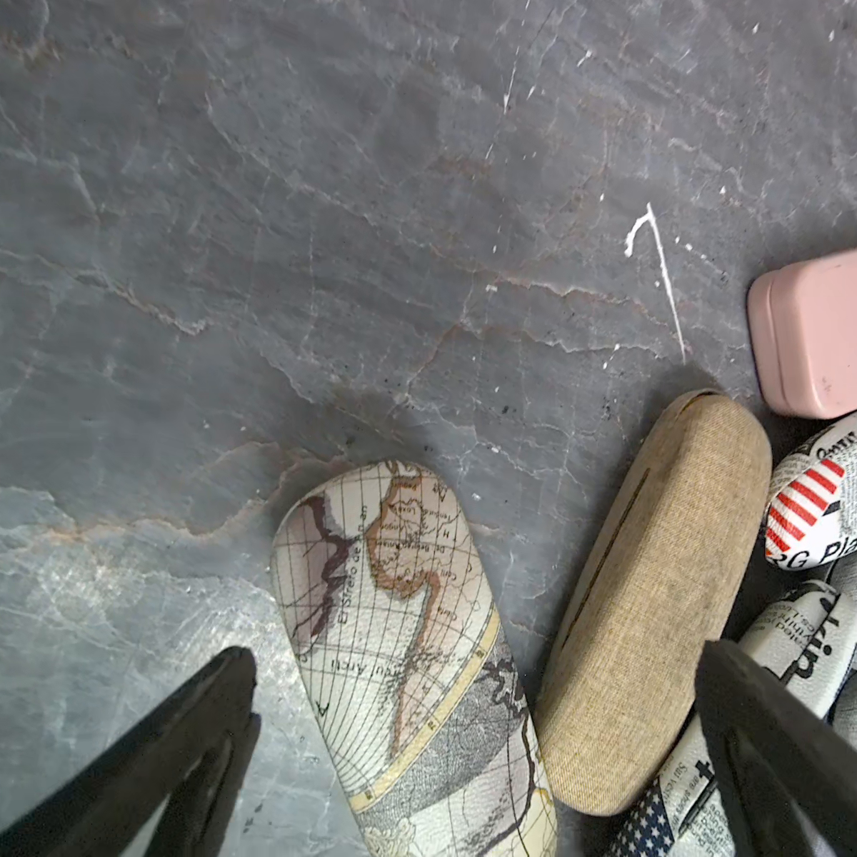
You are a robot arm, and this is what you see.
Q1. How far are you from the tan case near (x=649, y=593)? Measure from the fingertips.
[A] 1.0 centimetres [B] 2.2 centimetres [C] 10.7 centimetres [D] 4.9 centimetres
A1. C

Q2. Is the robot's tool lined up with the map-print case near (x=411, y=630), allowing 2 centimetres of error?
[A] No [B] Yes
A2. A

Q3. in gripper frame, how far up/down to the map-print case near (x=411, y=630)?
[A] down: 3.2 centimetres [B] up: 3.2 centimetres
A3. A

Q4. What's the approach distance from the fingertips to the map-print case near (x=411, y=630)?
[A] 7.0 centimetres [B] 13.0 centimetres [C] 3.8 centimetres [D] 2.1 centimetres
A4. C

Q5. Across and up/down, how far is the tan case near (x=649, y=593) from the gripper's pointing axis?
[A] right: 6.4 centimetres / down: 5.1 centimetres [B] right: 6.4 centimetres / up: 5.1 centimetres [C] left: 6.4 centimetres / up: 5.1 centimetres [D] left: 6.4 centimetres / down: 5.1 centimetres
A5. A

